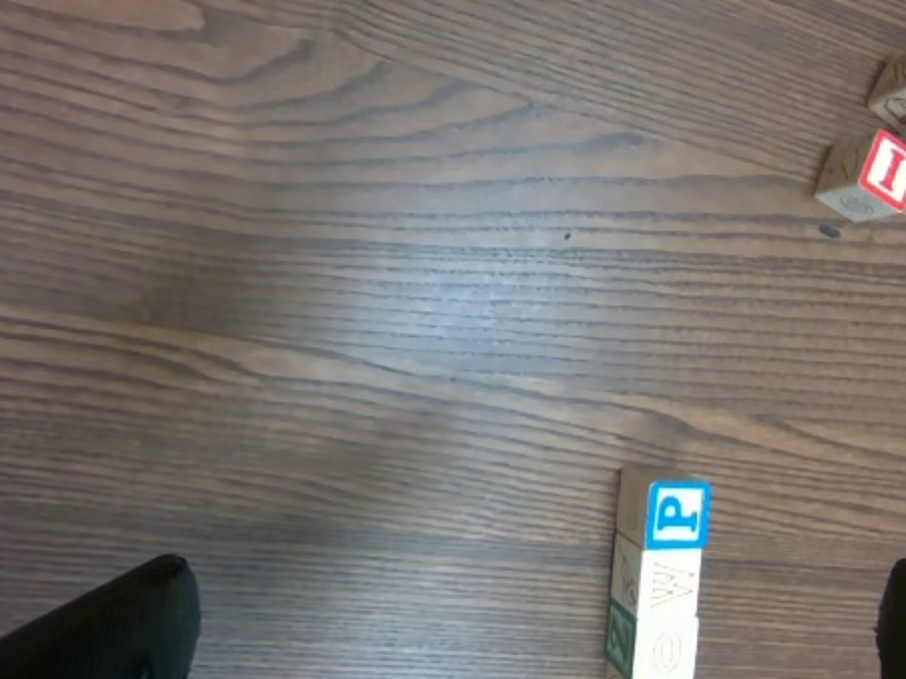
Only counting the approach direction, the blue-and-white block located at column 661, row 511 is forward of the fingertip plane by 15.2 centimetres.
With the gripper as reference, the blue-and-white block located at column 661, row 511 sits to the right.
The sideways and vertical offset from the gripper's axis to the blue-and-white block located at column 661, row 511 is 5.7 centimetres right and 10.7 centimetres down.
